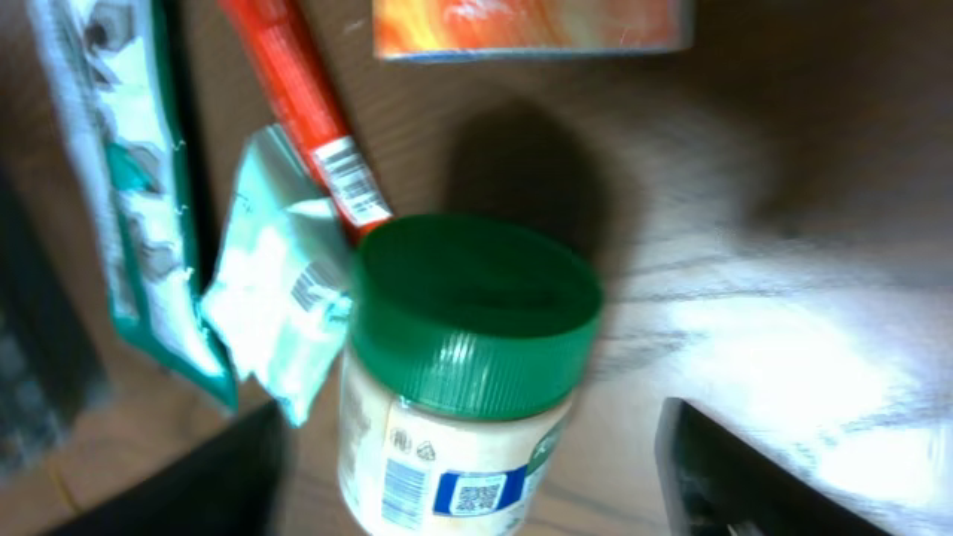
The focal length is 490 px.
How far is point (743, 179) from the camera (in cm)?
11.8
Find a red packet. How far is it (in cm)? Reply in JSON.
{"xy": [338, 157], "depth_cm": 17.6}
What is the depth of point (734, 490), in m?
0.067
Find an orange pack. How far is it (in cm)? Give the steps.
Pixel: (435, 30)
Opposite edges: (375, 30), (690, 30)
Apparent size = 690 − 375 = 315 px
Actual size ≈ 7.7 cm
Depth = focal length × actual size ÷ apparent size = 490 × 7.7 ÷ 315 = 12.0 cm
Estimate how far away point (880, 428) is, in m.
0.120
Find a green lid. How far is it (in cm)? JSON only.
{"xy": [478, 297], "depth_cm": 10.0}
